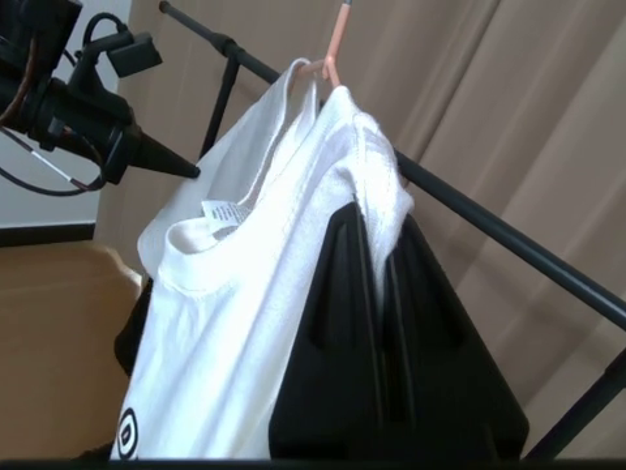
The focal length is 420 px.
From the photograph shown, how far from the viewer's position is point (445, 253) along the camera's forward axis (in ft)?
2.418

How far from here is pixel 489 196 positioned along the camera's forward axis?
653 millimetres

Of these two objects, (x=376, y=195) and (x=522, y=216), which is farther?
(x=522, y=216)

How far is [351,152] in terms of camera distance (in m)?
0.117

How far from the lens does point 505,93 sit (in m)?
0.606

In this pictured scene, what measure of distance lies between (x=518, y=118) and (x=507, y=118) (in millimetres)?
16

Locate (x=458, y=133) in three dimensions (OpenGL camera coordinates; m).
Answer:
(0.239, 0.165, -0.668)

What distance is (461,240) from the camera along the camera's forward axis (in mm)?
707

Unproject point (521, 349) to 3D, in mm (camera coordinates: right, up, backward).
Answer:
(343, -188, -663)

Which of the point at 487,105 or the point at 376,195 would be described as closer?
the point at 376,195

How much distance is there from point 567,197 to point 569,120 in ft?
0.352

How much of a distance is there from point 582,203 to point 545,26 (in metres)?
0.249

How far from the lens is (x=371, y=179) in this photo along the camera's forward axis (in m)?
0.105

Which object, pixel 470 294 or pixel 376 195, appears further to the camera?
pixel 470 294

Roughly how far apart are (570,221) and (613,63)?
0.213m

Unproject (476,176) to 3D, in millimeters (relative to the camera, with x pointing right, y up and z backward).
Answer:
(266, 94, -660)

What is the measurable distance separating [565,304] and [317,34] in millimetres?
685

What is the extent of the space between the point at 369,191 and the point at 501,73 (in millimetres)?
612

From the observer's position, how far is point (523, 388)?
2.213ft

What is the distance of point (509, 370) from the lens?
68.5 cm

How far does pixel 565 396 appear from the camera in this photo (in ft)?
2.054
